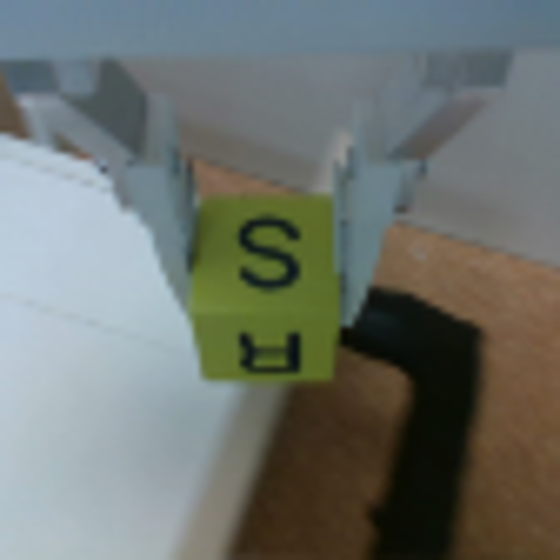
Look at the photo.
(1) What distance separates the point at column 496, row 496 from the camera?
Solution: I'd say 432 mm.
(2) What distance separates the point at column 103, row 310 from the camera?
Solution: I'd say 307 mm.
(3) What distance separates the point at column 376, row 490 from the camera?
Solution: I'd say 421 mm.
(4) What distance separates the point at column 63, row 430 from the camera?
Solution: I'd say 281 mm.
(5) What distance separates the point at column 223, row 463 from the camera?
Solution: I'd say 242 mm.
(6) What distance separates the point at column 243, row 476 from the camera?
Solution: I'd say 240 mm.
